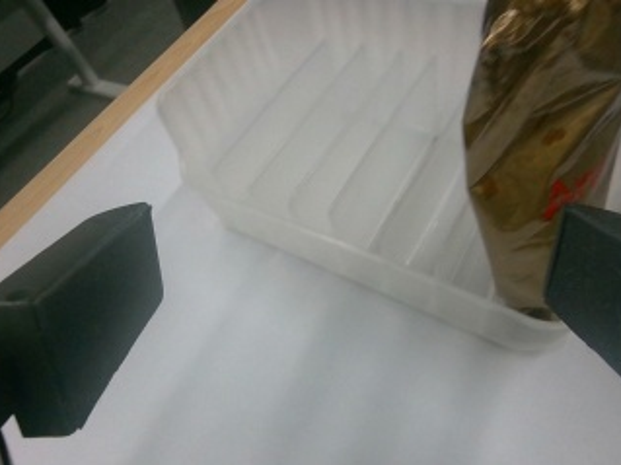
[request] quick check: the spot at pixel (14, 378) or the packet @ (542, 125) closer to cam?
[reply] I'd say the spot at pixel (14, 378).
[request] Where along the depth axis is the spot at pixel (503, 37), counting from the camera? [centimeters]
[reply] About 10.6 centimeters from the camera.
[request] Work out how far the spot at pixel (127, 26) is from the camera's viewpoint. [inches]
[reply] 76.0 inches.
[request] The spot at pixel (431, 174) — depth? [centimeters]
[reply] Somewhere near 27.2 centimeters.
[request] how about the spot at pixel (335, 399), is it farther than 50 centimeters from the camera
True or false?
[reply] False.
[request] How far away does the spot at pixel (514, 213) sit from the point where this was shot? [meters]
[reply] The depth is 0.128 meters.
